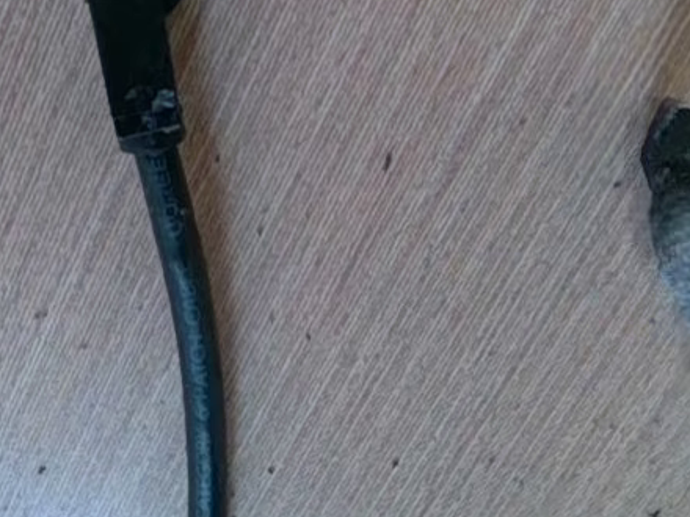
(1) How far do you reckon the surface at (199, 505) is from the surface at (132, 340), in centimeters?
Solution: ~2.7 cm
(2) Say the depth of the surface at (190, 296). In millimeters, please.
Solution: About 133 mm from the camera.
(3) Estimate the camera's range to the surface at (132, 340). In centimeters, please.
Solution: 14.0 cm, roughly.
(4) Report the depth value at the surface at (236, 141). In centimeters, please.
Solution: Maybe 13.0 cm.
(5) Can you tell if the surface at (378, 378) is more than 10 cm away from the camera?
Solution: Yes.
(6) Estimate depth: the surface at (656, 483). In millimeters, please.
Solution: Approximately 162 mm.
